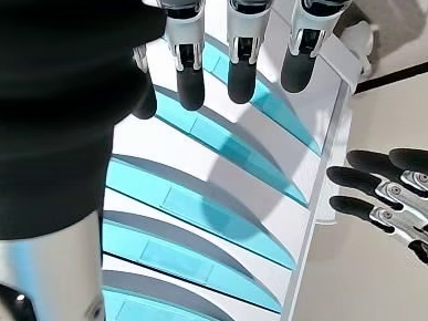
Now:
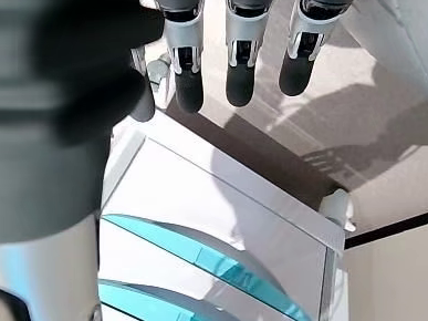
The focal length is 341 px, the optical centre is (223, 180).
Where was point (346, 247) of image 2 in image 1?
[351, 92]
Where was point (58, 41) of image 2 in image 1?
on the gripper
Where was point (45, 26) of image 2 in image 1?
on the gripper
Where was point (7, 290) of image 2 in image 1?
on the gripper
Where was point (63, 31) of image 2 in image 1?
on the gripper
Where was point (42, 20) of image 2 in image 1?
on the gripper
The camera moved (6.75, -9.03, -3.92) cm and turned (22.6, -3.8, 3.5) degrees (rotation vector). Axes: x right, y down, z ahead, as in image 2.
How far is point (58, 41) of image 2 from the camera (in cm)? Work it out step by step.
Same point in image 1: it moves with the camera, so can't triangulate
Estimated depth: about 4.5 cm
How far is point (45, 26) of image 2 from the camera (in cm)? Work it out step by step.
Same point in image 1: it moves with the camera, so can't triangulate
Estimated depth: about 4.3 cm
